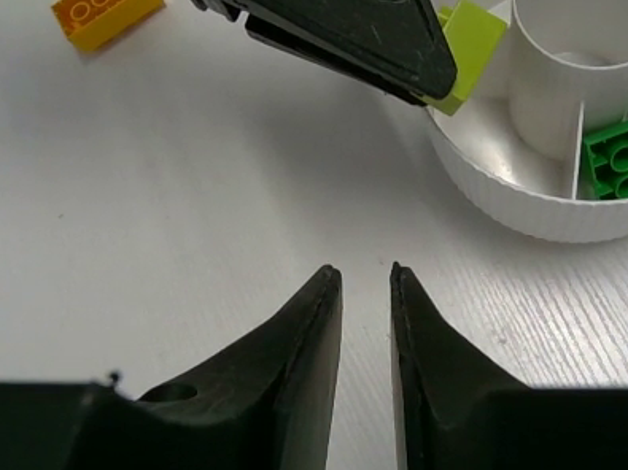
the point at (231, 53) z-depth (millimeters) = 400
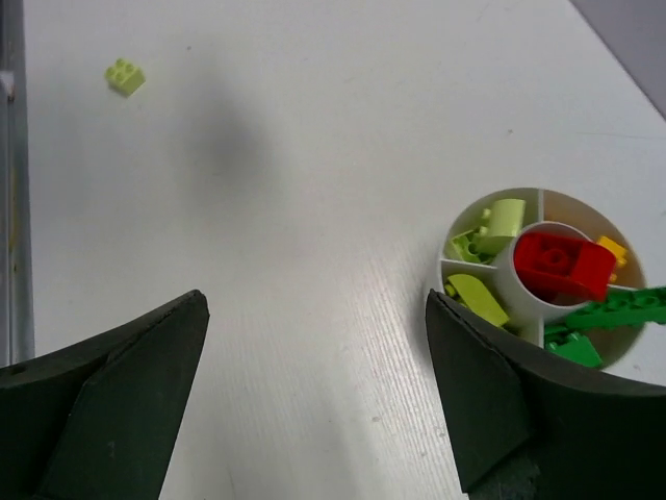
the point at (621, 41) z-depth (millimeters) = 477
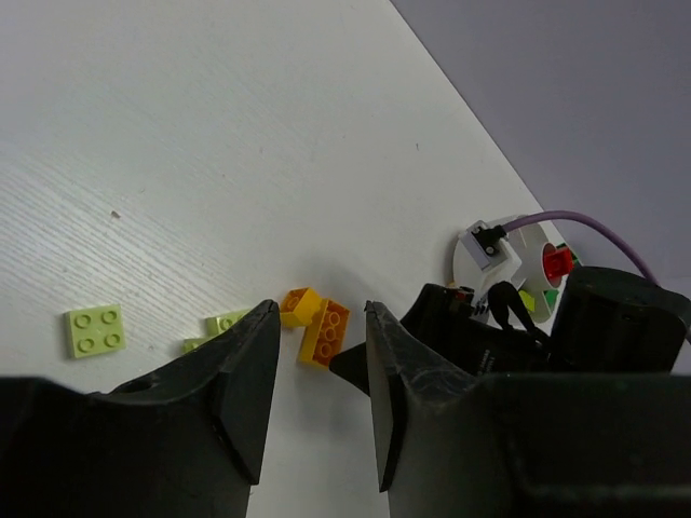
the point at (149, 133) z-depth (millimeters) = 346
